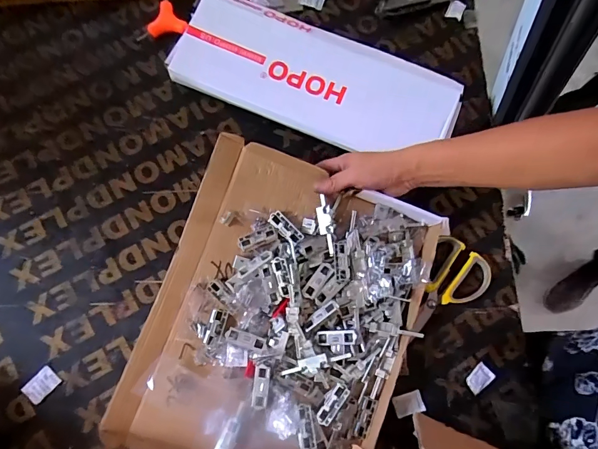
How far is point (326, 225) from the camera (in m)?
0.510
